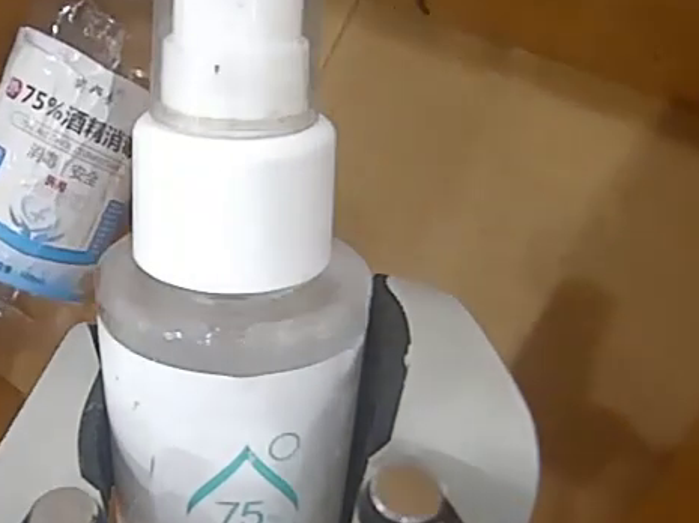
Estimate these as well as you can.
Physically, between the bottle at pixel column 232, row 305 and the ribbed white cap at pixel column 226, row 212, the wider object is the bottle.
The way the bottle must go, vertically in the frame, to land at the ribbed white cap at pixel column 226, row 212 is up.
To sit at the horizontal centre of the frame, the ribbed white cap at pixel column 226, row 212 should move right.
